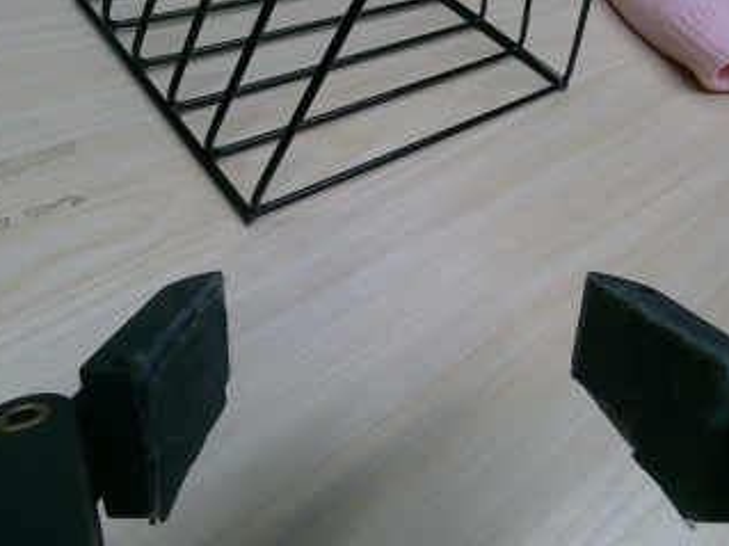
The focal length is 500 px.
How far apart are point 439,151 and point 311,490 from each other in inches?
5.87

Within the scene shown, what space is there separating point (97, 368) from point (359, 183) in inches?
5.82

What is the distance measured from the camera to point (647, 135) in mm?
256

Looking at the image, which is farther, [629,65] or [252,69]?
[629,65]

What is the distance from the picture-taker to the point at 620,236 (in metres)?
0.209

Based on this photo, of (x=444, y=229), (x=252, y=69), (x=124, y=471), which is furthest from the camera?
(x=252, y=69)

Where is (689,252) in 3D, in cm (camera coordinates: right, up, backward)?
(13.8, 0.9, -21.1)

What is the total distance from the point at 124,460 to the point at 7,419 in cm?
1.5

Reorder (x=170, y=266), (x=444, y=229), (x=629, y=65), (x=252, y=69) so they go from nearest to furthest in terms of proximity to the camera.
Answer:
(x=170, y=266), (x=444, y=229), (x=252, y=69), (x=629, y=65)

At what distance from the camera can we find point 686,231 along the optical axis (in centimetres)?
21.8

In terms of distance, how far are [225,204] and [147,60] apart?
0.086 metres

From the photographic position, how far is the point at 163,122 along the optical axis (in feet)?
0.650

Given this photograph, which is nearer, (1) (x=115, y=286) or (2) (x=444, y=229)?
(1) (x=115, y=286)

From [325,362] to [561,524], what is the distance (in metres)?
0.081

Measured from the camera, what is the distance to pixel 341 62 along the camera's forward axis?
242 millimetres

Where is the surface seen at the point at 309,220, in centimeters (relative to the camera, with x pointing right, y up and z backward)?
(-2.0, 1.9, -18.4)

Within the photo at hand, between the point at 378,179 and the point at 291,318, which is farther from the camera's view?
the point at 378,179

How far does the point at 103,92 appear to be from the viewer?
20.2 cm

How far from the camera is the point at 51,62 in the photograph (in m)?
0.207

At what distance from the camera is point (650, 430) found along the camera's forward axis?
0.260 ft

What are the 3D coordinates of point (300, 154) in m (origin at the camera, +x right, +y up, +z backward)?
(-0.026, 0.049, -0.202)

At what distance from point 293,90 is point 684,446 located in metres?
0.203

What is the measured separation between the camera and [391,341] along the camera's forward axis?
162mm
